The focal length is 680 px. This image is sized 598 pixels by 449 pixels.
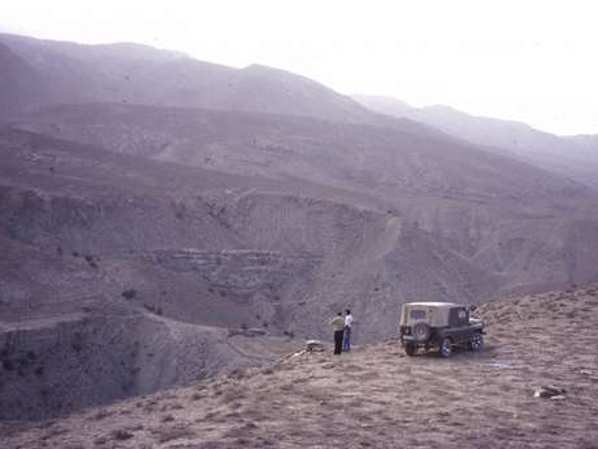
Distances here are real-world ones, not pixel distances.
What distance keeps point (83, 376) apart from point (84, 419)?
44.5ft

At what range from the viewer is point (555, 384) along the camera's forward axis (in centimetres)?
1758

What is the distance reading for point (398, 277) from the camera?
4961 centimetres

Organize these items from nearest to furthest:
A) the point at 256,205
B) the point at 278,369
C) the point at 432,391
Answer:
1. the point at 432,391
2. the point at 278,369
3. the point at 256,205

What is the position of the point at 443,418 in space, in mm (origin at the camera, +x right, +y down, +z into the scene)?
(3128, 4176, 14577)

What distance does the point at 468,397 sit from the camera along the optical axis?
16.3 meters

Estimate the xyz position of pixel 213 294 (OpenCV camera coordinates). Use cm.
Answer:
(-573, 469, 4560)

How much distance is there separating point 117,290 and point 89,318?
5.30 meters

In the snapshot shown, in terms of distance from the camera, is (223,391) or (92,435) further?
(223,391)

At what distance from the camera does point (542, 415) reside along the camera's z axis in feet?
48.0

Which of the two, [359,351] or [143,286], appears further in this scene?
[143,286]

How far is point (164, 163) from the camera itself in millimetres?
68678

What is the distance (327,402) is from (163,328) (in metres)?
18.9

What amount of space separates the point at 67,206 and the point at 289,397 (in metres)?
36.0

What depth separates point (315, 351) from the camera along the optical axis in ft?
83.5

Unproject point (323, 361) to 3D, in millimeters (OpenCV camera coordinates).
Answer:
(792, 4468, 22139)

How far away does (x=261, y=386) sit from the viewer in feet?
62.2

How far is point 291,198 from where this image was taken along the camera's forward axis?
59.7m

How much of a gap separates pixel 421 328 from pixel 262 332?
18545 mm

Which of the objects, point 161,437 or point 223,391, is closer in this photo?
point 161,437

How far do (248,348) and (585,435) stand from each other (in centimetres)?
2204

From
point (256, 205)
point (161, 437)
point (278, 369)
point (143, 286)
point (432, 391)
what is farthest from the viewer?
point (256, 205)

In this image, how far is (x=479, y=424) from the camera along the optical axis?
14067 mm
